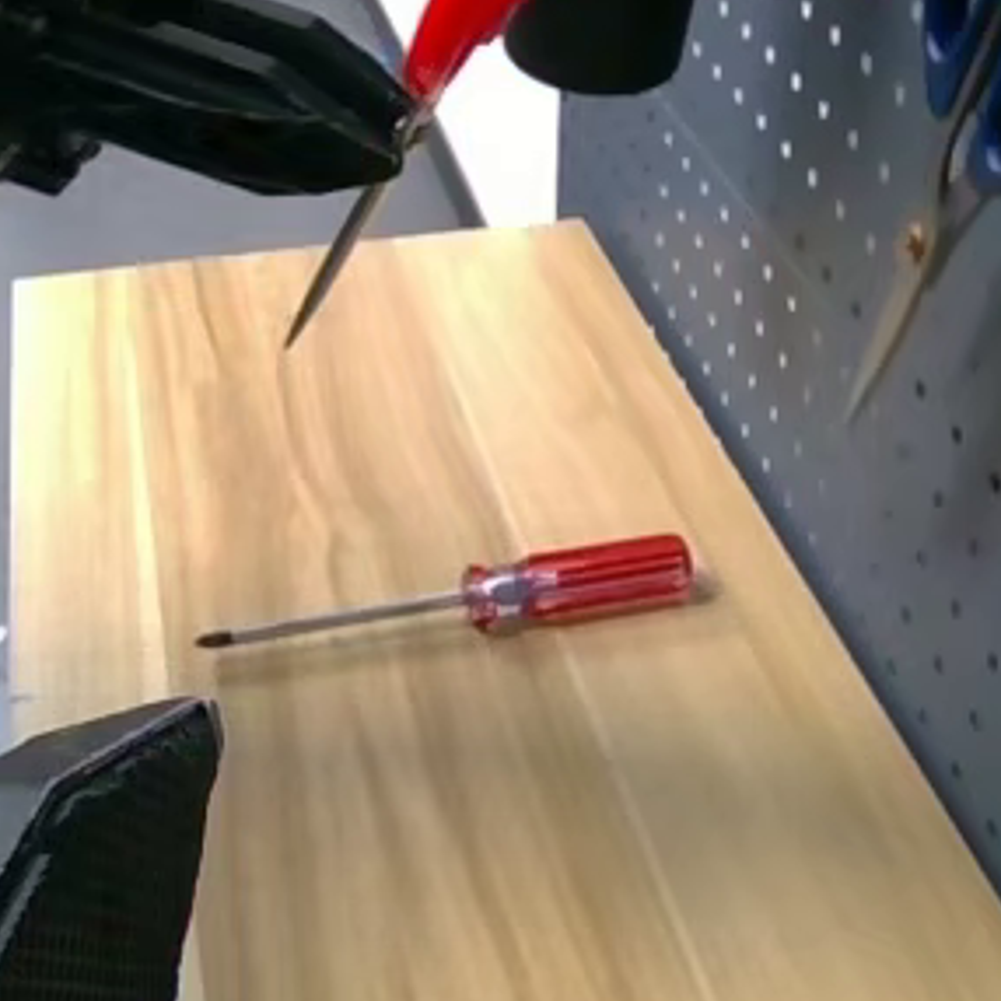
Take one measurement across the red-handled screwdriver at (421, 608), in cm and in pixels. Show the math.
Physical size ≈ 18.0 cm
Opposite edges: (197, 643), (692, 566)
Size in pixels = √((692 - 197)² + (643 - 566)²) = 501 px
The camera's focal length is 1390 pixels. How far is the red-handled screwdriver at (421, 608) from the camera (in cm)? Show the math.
Distance = focal length × physical size / size in pixels = 1390 × 18.0 / 501 = 49.9 cm
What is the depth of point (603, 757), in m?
0.457
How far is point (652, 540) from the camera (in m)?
0.511
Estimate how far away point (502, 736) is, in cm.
46.2
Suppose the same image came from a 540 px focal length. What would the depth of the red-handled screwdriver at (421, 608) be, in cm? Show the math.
Distance = focal length × physical size / size in pixels = 540 × 18.0 / 501 = 19.4 cm
